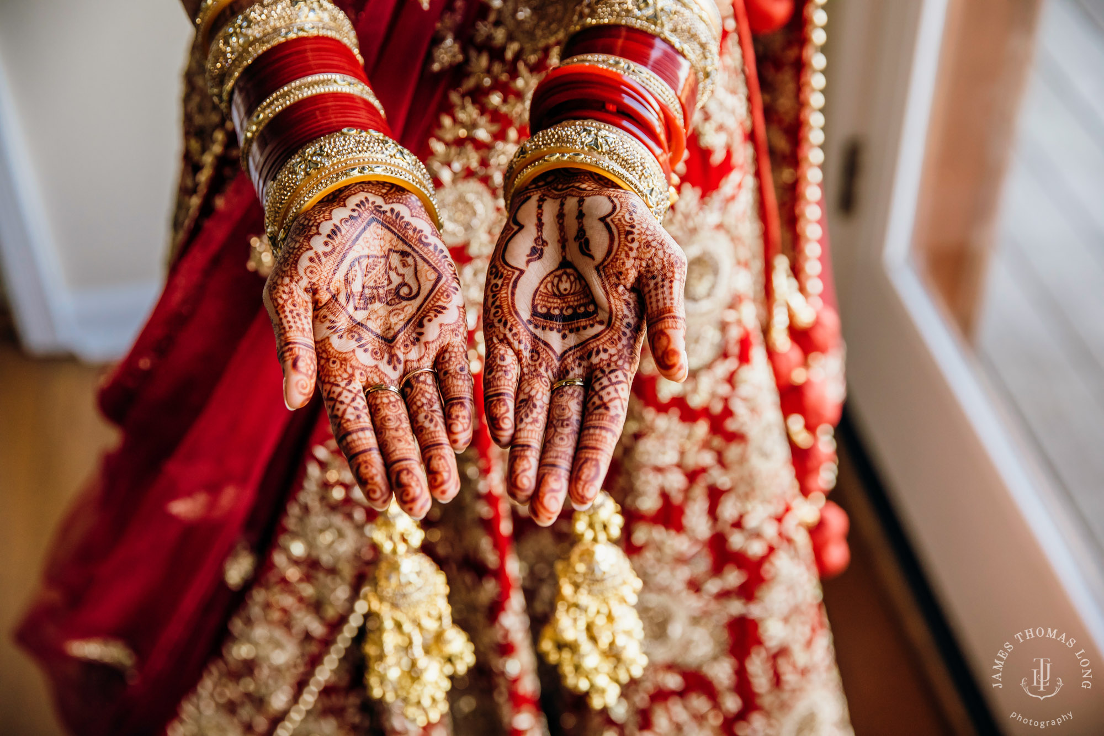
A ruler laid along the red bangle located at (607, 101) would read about 3 inches.
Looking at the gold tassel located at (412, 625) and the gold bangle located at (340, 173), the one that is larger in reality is the gold tassel.
